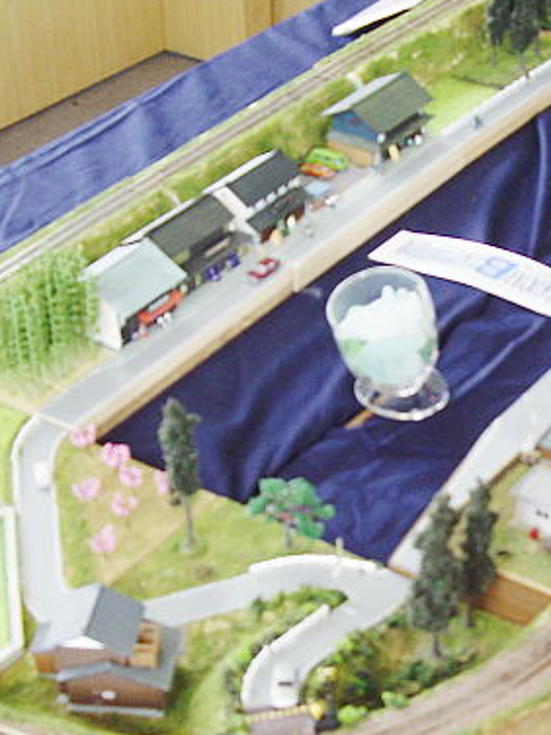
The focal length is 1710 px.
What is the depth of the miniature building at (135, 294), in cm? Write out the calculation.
Endpoints: (95, 337), (187, 275)
True size ≈ 7.6 cm
Size in pixels = √((187 − 95)² + (337 − 275)²) = 111 px
Depth = focal length × true size ÷ size in pixels = 1710 × 7.6 ÷ 111 = 117.1 cm
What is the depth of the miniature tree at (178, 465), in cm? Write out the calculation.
Endpoints: (177, 398), (185, 548)
True size ≈ 7.9 cm
Size in pixels = √((185 − 177)² + (548 − 398)²) = 150 px
Depth = focal length × true size ÷ size in pixels = 1710 × 7.9 ÷ 150 = 90.1 cm
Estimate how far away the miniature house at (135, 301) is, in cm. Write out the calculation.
Endpoints: (95, 335), (187, 274)
True size ≈ 7.6 cm
Size in pixels = √((187 − 95)² + (335 − 274)²) = 110 px
Depth = focal length × true size ÷ size in pixels = 1710 × 7.6 ÷ 110 = 118.1 cm
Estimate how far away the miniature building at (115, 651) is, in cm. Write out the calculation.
Endpoints: (31, 651), (180, 651)
True size ≈ 7.9 cm
Size in pixels = 180 − 31 = 149 px
Depth = focal length × true size ÷ size in pixels = 1710 × 7.9 ÷ 149 = 90.7 cm
